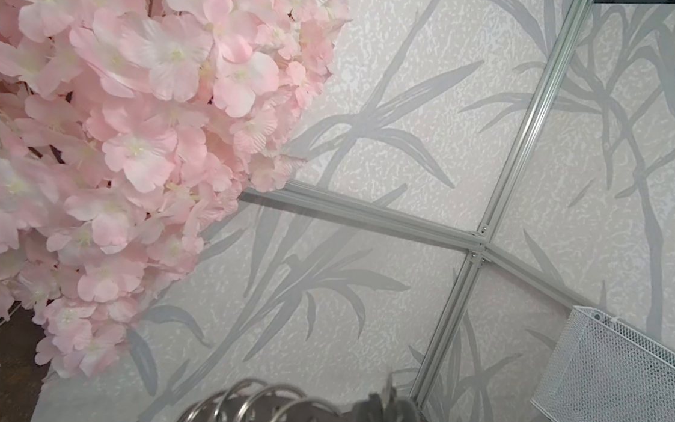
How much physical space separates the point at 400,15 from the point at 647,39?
0.52 metres

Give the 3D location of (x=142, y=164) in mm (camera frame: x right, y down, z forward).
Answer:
(-111, -26, 247)

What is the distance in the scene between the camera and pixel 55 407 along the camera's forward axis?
58.9 cm

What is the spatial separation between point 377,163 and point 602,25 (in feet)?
1.92

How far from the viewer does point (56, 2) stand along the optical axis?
215mm

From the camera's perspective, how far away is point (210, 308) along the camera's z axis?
658 mm

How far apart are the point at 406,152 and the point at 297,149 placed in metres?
0.22

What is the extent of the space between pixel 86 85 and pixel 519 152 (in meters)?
0.86

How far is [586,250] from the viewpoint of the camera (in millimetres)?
754

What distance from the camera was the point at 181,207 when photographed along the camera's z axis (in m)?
0.28

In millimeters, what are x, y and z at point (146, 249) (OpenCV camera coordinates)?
(-142, 26, 326)

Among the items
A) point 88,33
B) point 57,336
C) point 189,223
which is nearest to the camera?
point 88,33

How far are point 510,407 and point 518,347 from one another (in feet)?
0.38

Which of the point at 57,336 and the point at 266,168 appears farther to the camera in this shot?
the point at 266,168

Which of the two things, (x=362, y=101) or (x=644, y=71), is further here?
(x=644, y=71)

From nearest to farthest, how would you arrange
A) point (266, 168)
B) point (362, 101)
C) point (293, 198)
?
point (266, 168) < point (293, 198) < point (362, 101)

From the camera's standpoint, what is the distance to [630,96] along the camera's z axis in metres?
0.73

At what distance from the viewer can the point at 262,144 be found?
335mm

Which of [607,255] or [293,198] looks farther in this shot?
[607,255]

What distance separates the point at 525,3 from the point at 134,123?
80.6 cm

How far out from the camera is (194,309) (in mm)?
646

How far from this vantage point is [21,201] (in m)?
0.22

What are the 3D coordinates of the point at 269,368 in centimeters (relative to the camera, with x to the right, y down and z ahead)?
(-11.6, 26.1, 75.3)
